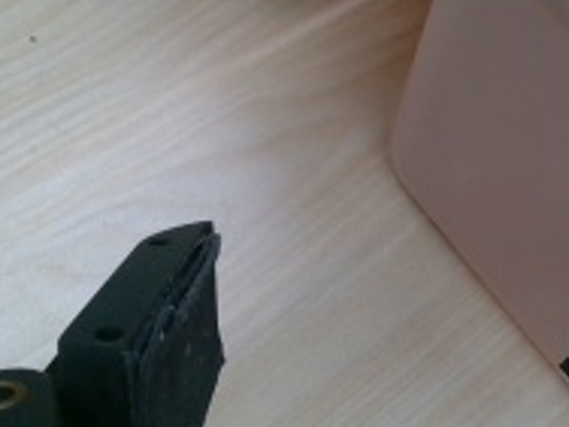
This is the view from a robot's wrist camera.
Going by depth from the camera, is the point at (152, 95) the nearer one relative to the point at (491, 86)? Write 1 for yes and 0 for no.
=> 0
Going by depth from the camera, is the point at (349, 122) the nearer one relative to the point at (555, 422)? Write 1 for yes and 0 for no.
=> 0
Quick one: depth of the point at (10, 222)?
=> In camera coordinates, the point at (10, 222) has a depth of 23.6 cm.
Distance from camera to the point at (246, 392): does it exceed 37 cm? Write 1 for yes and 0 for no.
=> 0
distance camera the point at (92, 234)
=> The depth at the point at (92, 234) is 23.5 cm.
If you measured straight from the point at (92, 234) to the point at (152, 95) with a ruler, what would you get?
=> The estimated distance from the point at (152, 95) to the point at (92, 234) is 5.9 cm.
